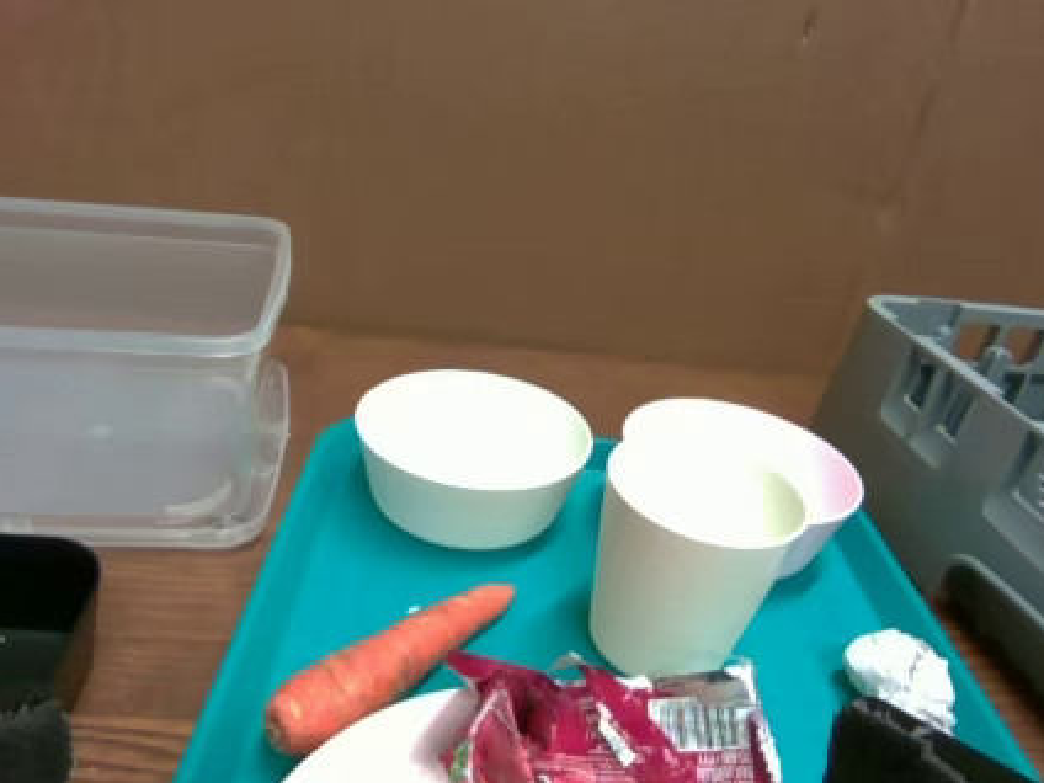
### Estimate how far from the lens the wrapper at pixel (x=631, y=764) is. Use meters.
about 0.258 meters

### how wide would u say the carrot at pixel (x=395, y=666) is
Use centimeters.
about 2.3 centimeters

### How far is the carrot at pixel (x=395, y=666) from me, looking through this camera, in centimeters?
about 28.9 centimeters

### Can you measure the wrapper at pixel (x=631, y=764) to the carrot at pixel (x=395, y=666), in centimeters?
about 8.8 centimeters

